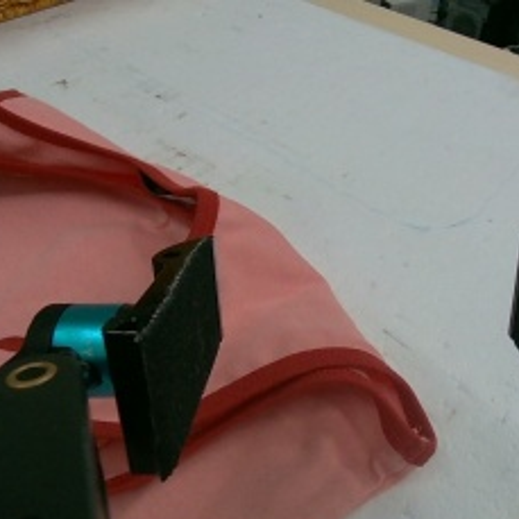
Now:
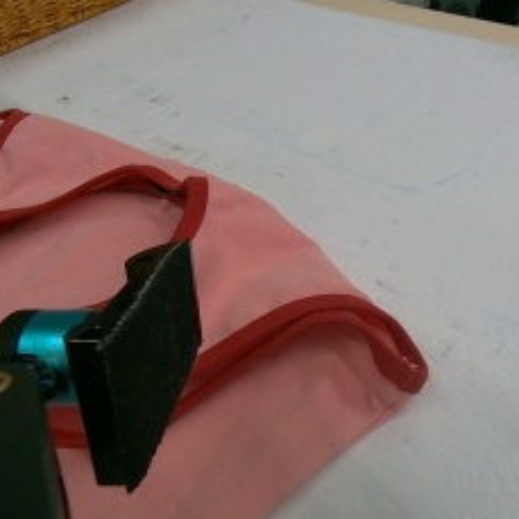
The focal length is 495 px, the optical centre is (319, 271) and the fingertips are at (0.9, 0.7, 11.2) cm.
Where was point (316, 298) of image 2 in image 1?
[324, 350]
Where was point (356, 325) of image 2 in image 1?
[366, 387]
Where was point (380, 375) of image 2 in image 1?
[387, 443]
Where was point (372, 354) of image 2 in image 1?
[381, 420]
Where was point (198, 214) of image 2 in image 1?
[209, 224]
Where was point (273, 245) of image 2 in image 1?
[280, 277]
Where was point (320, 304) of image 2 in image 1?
[328, 359]
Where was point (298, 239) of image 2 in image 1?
[306, 272]
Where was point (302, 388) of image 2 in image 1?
[303, 446]
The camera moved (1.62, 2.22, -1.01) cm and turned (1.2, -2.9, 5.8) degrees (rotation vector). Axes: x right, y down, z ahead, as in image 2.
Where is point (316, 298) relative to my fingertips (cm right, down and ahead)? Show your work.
In image 1: (324, 350)
Lens distortion: small
Corrected for the turn = (324, 350) rotated by (-1.2, 2.9, -5.8) degrees = (358, 359)
Parallax in y = 359 - 298 = 61 px
Pixels from centre = 359 - 271 = 88 px
Depth = (focal length * move down - pixels from centre * move ahead) / parallax = (495 * 2.22 - 88 * (-1.01)) / 61 = (1098.9 - (-88.88)) / 61 = 1187.78 / 61 = 19.5 cm
Right of the camera = (x - centre x) * depth / focal length = (316 - 319) * 19.5 / 495 = -0.1 cm
Down from the camera = (y - centre y) * depth / focal length = (298 - 271) * 19.5 / 495 = 1.1 cm
Offset = (right, down, depth) - fingertips = (-0.1, 1.1, 19.5) - (0.9, 0.7, 11.2) = (-1.0, 0.4, 8.3) cm
Would the fingertips close on that exact spot? no
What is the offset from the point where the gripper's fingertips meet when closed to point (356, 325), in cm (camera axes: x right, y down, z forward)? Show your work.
In image 1: (366, 387)
Lens distortion: small
Corrected for the turn = (366, 387) rotated by (-1.2, 2.9, -5.8) degrees = (404, 392)
Parallax in y = 392 - 325 = 67 px
Pixels from centre = 392 - 271 = 121 px
Depth = (focal length * move down - pixels from centre * move ahead) / parallax = (495 * 2.22 - 121 * (-1.01)) / 67 = (1098.9 - (-122.21)) / 67 = 1221.11 / 67 = 18.2 cm
Right of the camera = (x - centre x) * depth / focal length = (356 - 319) * 18.2 / 495 = 1.4 cm
Down from the camera = (y - centre y) * depth / focal length = (325 - 271) * 18.2 / 495 = 2.0 cm
Offset = (right, down, depth) - fingertips = (1.4, 2.0, 18.2) - (0.9, 0.7, 11.2) = (0.5, 1.3, 7.0) cm
Would the fingertips close on that exact spot? no
